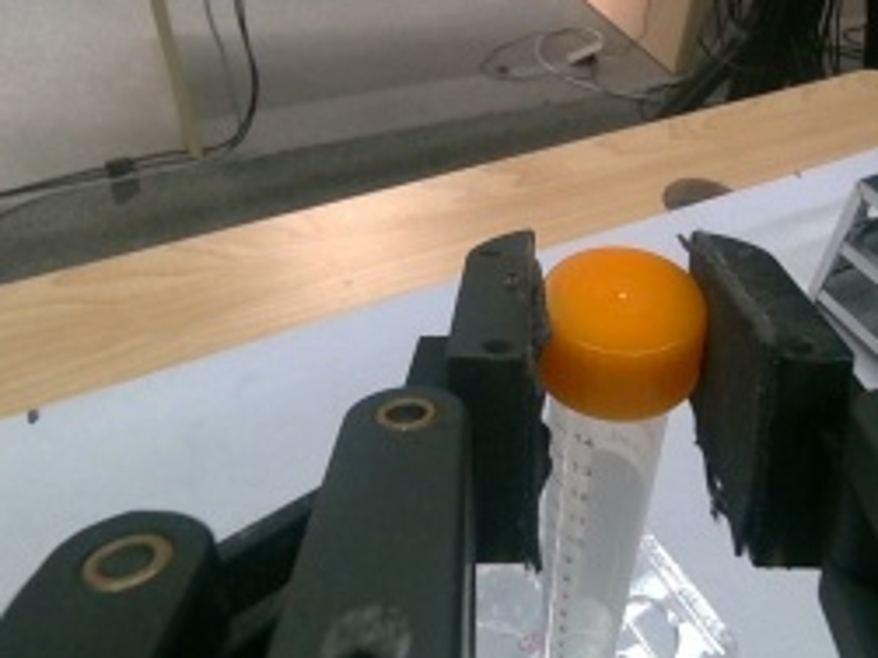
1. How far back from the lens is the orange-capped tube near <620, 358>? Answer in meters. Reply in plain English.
The orange-capped tube near <620, 358> sits 0.085 metres from the camera.
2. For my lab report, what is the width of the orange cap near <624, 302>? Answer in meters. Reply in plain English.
The orange cap near <624, 302> measures 0.017 metres across.
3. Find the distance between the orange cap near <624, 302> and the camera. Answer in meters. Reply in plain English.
The orange cap near <624, 302> is at a depth of 0.089 metres.
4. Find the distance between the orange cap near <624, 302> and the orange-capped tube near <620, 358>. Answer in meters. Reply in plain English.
The segment joining the orange cap near <624, 302> and the orange-capped tube near <620, 358> has a length of 0.007 metres.
